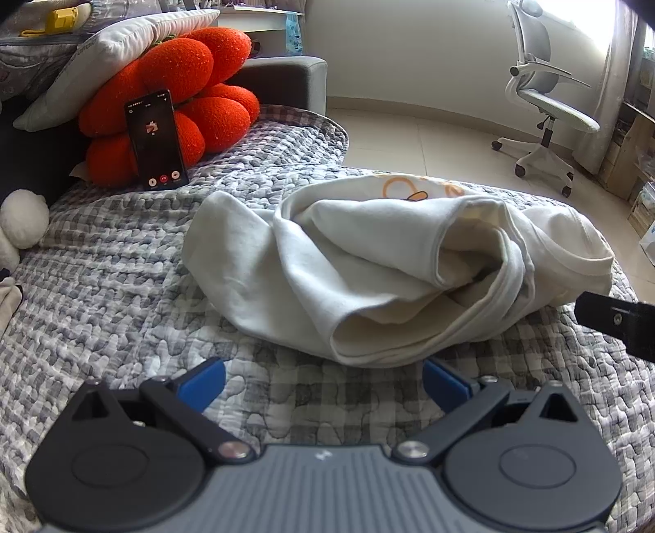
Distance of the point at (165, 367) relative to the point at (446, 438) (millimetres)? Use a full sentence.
Going straight from the point at (446, 438) to the point at (165, 367) covers 216 mm.
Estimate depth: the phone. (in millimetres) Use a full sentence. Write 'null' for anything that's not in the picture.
From the look of it, the phone is 378 mm from the camera.
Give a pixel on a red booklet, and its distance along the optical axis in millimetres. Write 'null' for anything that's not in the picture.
null
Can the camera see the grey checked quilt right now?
Yes
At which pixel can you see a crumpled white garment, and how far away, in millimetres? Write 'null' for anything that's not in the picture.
(369, 267), 218 mm
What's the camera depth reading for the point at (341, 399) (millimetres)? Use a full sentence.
From the look of it, the point at (341, 399) is 197 mm from the camera.
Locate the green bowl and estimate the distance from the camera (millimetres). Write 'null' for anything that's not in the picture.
null
